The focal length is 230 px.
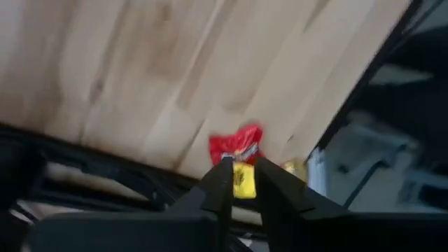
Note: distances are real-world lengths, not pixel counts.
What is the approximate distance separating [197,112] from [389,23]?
0.29m

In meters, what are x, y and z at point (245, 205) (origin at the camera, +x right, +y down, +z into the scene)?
(0.034, 0.127, 0.371)

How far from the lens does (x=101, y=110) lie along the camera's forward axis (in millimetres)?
261

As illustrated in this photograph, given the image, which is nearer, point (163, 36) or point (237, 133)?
point (163, 36)

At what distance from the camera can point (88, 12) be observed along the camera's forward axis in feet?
0.71

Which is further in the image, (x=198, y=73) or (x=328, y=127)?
(x=328, y=127)

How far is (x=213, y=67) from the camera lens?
27.2 centimetres

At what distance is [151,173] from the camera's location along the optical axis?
28.1cm

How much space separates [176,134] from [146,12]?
14.3 cm

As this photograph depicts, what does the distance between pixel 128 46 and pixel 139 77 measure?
3.5 centimetres

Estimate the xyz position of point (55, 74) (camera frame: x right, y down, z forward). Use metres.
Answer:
(-0.177, -0.055, 0.233)

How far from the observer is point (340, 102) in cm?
34.1

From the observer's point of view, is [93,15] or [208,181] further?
[93,15]

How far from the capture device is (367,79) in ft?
1.09

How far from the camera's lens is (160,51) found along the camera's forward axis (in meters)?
0.25

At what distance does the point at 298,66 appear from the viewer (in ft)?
0.99

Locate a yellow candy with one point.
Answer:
[242, 181]

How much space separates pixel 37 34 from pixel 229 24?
0.19 meters
